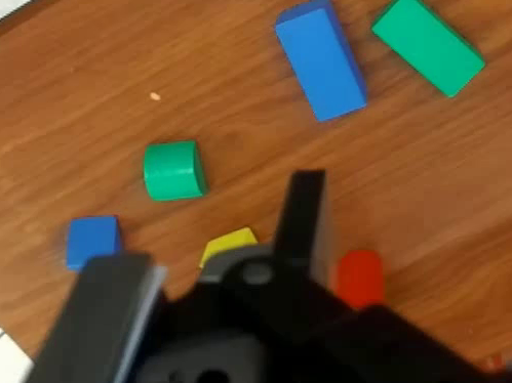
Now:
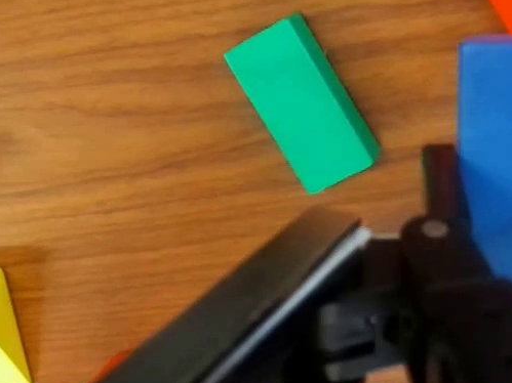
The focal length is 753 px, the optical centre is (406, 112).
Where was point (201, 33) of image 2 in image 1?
[345, 22]
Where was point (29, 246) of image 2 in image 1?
[261, 205]
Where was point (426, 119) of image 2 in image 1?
[506, 26]
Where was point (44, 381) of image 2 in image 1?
hidden
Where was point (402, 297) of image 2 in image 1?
on the gripper
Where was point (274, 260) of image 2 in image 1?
on the gripper
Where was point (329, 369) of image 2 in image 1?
on the gripper
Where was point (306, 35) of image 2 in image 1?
out of view
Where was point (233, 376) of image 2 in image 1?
on the gripper
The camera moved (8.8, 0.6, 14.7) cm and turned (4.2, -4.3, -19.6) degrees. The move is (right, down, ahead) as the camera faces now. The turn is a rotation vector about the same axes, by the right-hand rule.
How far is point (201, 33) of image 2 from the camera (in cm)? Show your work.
Same point in image 1: (345, 22)
Lens distortion: small
Without the rotation = (345, 22) rotated by (-4.2, 4.3, 19.6) degrees = (425, 71)
Parallax in x = 425 − 201 = 224 px
Pixels from centre = 425 − 406 = 19 px
Depth = (focal length × move right − pixels from centre × move ahead) ÷ parallax = (753 × 8.8 − 19 × 14.7) ÷ 224 = (6626.4 − 279.3) ÷ 224 = 6347.1 ÷ 224 = 28.3 cm
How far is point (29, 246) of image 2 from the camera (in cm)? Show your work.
Same point in image 1: (261, 205)
Lens distortion: small
Without the rotation = (261, 205) rotated by (-4.2, 4.3, 19.6) degrees = (285, 214)
Parallax in x = 285 − 29 = 256 px
Pixels from centre = 285 − 406 = -121 px
Depth = (focal length × move right − pixels from centre × move ahead) ÷ parallax = (753 × 8.8 − (-121) × 14.7) ÷ 256 = (6626.4 − (-1778.7)) ÷ 256 = 8405.1 ÷ 256 = 32.8 cm
